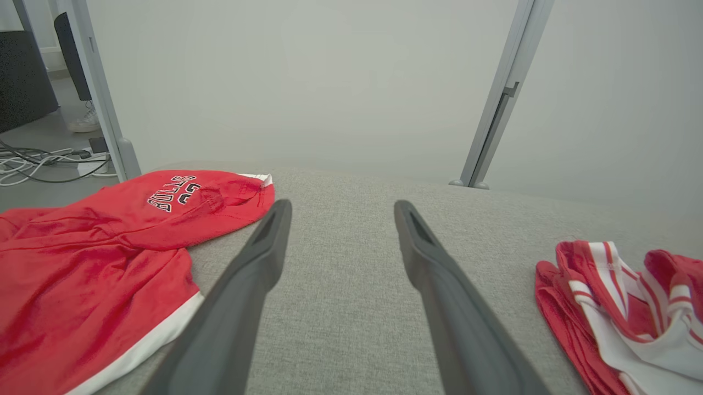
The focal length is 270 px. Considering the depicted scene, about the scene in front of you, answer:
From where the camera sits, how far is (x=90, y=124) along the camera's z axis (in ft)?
4.603

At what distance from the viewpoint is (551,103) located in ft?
2.001

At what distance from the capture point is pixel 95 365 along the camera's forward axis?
0.506 ft

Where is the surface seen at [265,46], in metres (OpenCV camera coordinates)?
(-0.195, -0.331, 0.611)

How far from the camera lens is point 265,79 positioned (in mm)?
649

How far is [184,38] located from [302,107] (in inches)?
12.42

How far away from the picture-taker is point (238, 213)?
0.295 meters

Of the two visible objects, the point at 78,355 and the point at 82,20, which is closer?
the point at 78,355

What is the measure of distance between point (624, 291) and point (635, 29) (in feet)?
2.107

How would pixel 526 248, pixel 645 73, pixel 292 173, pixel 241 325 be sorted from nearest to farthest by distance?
pixel 241 325, pixel 526 248, pixel 292 173, pixel 645 73

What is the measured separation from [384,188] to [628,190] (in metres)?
0.756

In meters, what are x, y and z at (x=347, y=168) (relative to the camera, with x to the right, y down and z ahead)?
(-0.006, -0.061, 0.742)

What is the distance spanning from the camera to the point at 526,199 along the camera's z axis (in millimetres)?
412

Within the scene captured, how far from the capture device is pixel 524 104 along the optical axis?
61.9 cm

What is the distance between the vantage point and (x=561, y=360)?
188mm

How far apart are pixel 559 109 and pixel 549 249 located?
0.490 meters

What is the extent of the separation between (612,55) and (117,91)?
1.205m

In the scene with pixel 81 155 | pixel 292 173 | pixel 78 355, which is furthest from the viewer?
pixel 81 155

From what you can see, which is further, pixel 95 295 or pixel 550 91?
pixel 550 91

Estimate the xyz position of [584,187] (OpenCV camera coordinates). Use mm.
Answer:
(632, -6, 702)

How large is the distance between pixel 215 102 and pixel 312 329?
0.679 metres

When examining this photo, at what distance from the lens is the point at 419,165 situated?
719 mm

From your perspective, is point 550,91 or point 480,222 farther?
point 550,91
